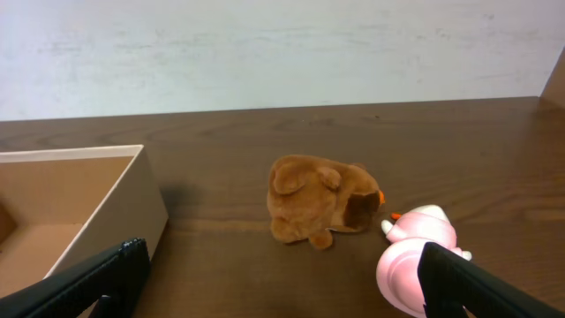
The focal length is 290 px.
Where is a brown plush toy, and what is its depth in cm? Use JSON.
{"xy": [324, 197], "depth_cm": 27.4}
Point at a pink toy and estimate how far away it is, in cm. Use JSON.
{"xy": [422, 226], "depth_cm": 25.5}
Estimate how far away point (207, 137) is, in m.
0.506
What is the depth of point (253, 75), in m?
0.553
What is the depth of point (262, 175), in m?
0.405
